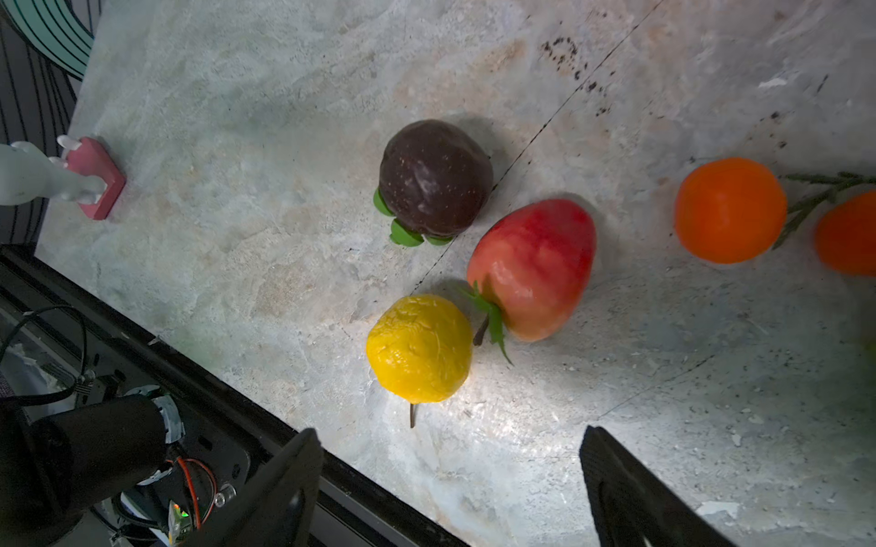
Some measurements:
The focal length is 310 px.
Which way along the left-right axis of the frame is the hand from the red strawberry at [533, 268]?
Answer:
Left.
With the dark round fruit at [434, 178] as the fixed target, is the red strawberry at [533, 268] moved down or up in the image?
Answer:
Up.
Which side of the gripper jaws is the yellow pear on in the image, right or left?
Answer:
Left.
